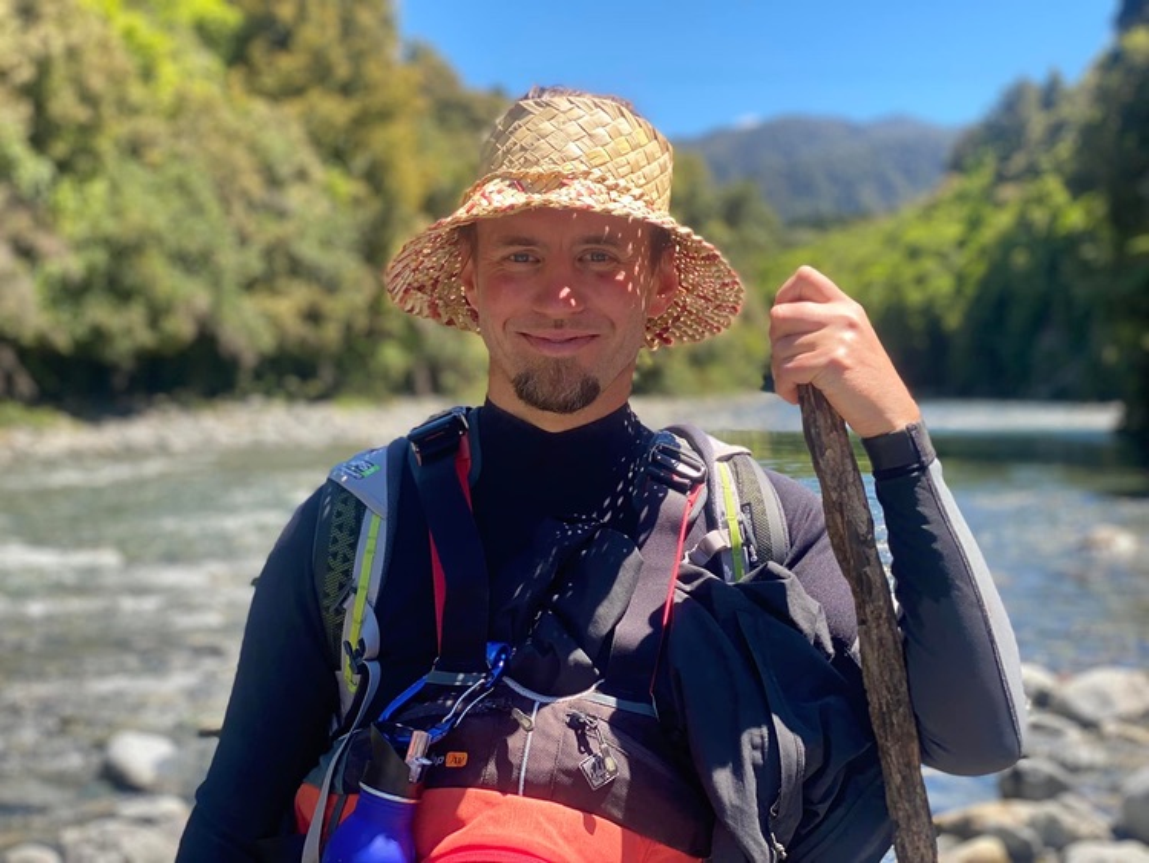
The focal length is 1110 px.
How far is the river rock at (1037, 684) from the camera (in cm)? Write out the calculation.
Opposite edges: (1038, 665), (1038, 706)
Real size ≈ 23.1 cm
Size in pixels = 706 − 665 = 41 px
Distance from the camera = focal length × real size / size in pixels = 1110 × 23.1 / 41 = 625.4 cm
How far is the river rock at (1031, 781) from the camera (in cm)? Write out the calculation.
Opposite edges: (997, 783), (1073, 783)
Real size ≈ 33.5 cm
Size in pixels = 1073 − 997 = 76 px
Distance from the camera = focal length × real size / size in pixels = 1110 × 33.5 / 76 = 489.3 cm
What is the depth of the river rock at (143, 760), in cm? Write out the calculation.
Opposite edges: (103, 757), (175, 757)
Real size ≈ 33.8 cm
Size in pixels = 175 − 103 = 72 px
Distance from the camera = focal length × real size / size in pixels = 1110 × 33.8 / 72 = 521.1 cm
